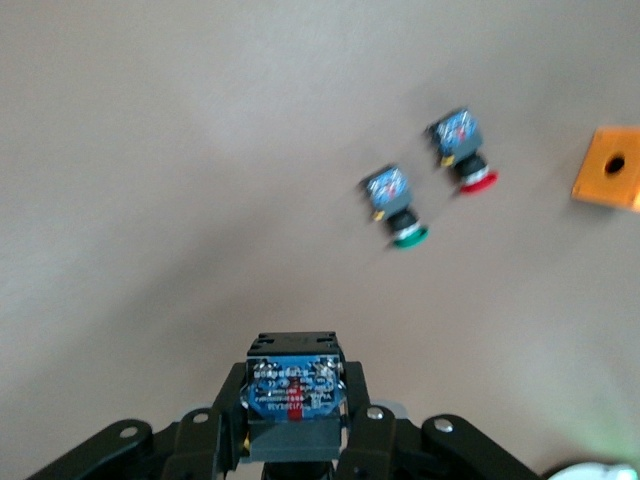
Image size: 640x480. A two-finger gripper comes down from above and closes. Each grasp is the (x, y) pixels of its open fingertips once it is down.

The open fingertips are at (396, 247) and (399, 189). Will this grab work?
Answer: No

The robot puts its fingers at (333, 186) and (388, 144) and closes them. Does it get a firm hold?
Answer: No

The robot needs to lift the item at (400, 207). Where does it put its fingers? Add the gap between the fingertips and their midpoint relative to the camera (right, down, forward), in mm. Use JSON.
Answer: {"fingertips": [[364, 223], [416, 193]], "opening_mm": 61, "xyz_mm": [69, -33, 391]}

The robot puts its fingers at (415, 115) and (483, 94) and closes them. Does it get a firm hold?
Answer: No

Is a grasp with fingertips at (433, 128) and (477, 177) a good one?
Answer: No

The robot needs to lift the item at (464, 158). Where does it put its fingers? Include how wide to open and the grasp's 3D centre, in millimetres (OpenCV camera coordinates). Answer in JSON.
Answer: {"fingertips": [[453, 106], [465, 195]], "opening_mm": 90, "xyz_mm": [137, -89, 385]}

